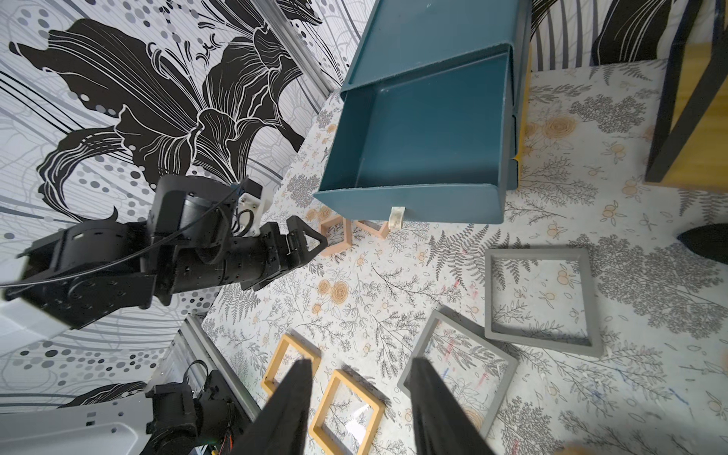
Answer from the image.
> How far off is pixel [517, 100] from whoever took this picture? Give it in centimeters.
about 26.8 centimeters
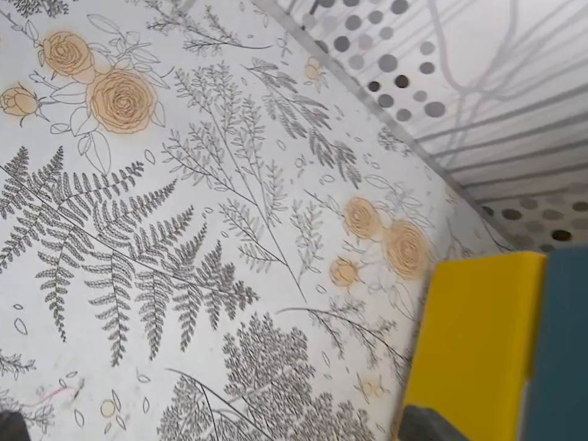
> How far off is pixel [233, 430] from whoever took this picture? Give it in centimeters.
about 23.6 centimeters
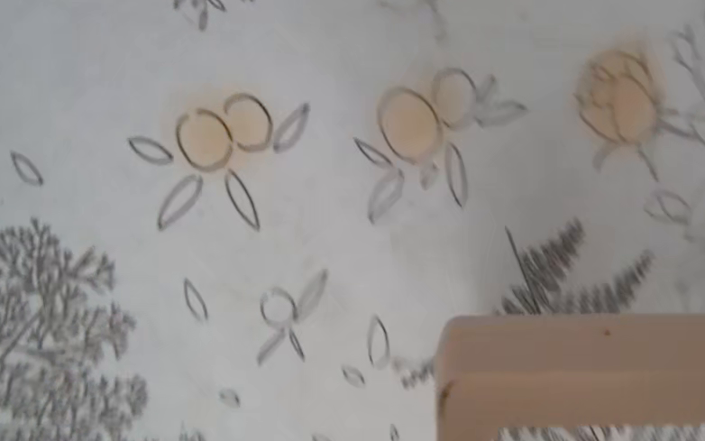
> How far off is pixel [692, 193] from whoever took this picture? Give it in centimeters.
about 13.0 centimeters
